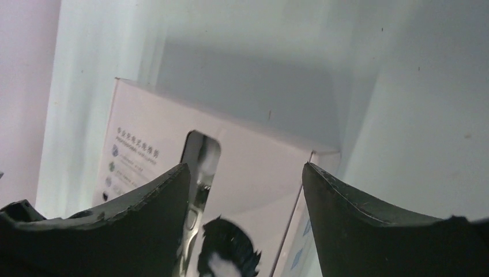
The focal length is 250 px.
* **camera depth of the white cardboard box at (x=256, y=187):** 7.2 in.
